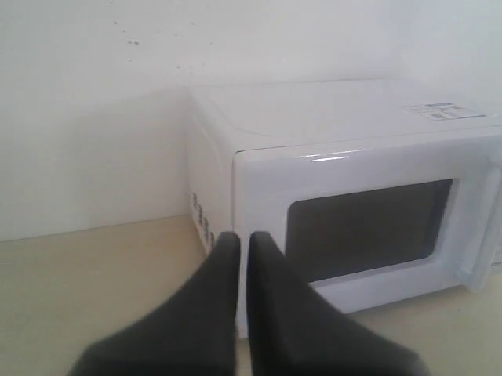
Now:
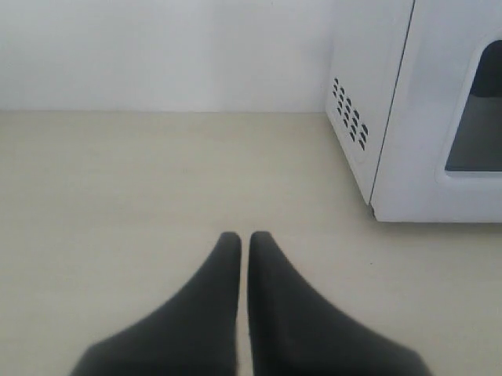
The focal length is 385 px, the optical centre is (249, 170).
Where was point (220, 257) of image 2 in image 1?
on the gripper
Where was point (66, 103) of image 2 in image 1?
out of view
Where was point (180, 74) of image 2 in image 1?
[41, 201]
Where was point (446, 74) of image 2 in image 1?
[266, 226]
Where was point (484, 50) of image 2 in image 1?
[289, 207]
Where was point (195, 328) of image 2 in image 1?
on the gripper
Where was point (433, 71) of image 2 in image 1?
[256, 226]
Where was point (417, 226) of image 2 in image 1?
hidden
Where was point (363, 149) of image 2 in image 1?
hidden
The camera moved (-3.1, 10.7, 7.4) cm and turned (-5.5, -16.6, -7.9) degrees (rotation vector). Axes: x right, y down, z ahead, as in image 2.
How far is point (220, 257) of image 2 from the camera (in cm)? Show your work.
Match in image 1: it moves with the camera, so can't triangulate
Depth ≈ 9.7 cm
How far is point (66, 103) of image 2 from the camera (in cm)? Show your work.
Match in image 1: out of view, so can't triangulate
Depth ≈ 64.4 cm
